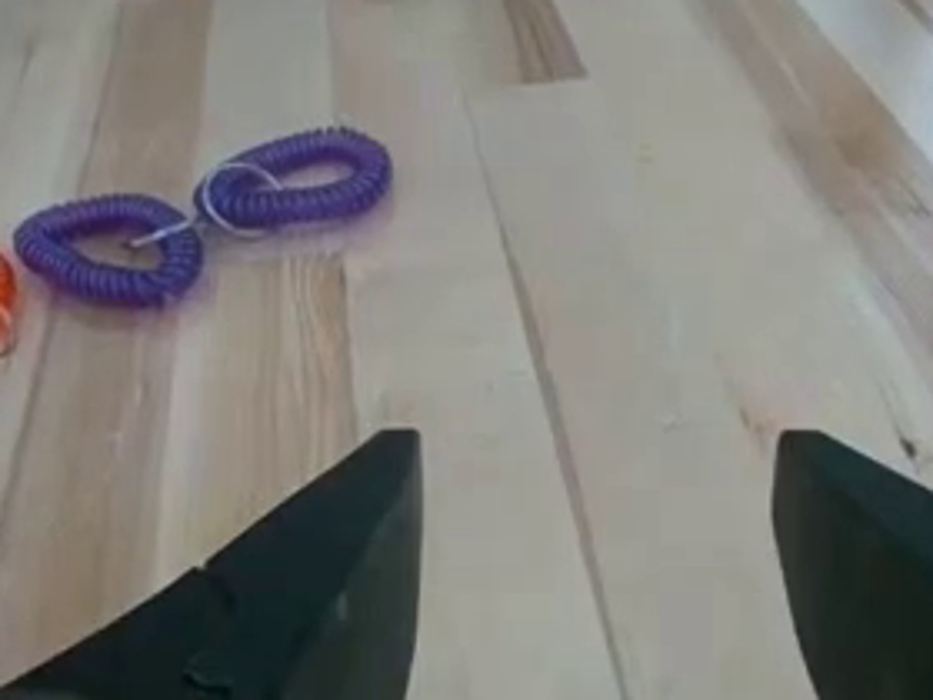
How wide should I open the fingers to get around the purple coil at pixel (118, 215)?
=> 53 mm
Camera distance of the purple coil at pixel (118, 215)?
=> 313 mm
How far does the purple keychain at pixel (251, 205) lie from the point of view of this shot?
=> 314 mm
